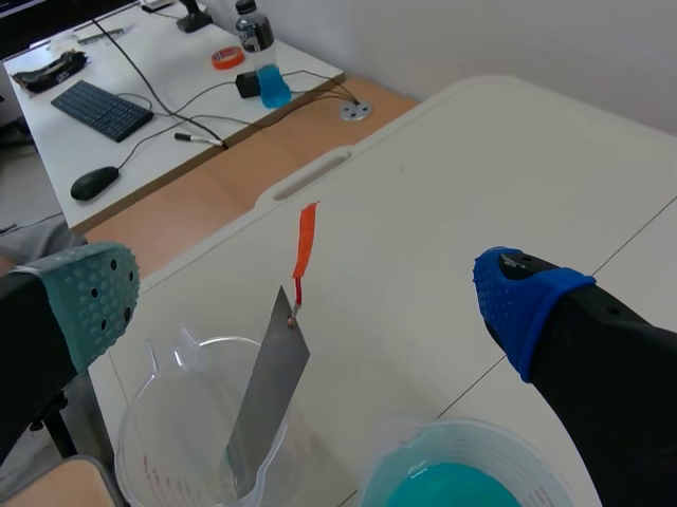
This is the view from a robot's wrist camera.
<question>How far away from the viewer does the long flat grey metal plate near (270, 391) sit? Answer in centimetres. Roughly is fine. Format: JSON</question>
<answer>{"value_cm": 21}</answer>
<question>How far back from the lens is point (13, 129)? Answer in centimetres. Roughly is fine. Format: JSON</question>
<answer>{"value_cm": 248}</answer>
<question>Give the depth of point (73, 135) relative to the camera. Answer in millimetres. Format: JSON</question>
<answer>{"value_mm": 1024}</answer>
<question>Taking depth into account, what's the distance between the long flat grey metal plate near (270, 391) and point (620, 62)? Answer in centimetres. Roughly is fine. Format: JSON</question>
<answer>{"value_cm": 58}</answer>
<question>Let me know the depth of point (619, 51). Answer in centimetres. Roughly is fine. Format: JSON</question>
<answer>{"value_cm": 50}</answer>
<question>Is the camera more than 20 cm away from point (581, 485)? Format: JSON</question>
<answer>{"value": true}</answer>
